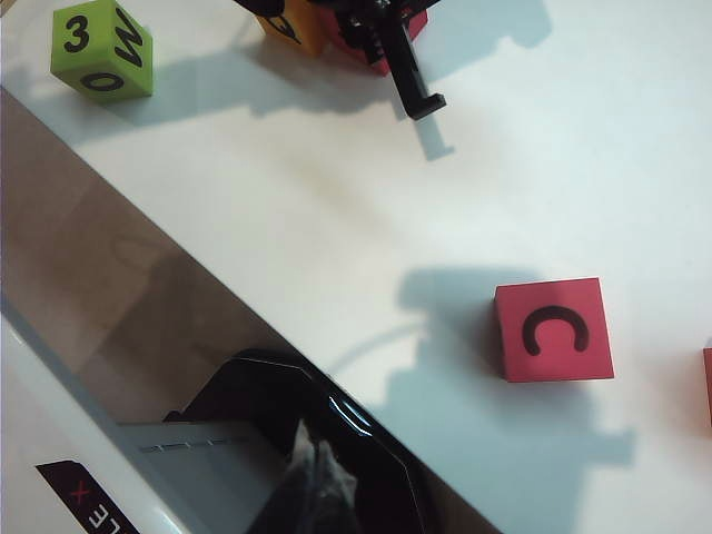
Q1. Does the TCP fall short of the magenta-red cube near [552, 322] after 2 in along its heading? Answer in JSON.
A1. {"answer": true}

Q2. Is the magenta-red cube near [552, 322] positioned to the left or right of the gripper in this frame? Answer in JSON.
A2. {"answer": "right"}

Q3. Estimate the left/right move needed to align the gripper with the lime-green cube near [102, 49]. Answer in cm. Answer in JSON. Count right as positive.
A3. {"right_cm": -18.1}

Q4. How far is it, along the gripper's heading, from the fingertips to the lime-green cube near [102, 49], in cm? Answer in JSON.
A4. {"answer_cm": 31.9}

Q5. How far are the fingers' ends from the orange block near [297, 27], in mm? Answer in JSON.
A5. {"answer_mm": 318}

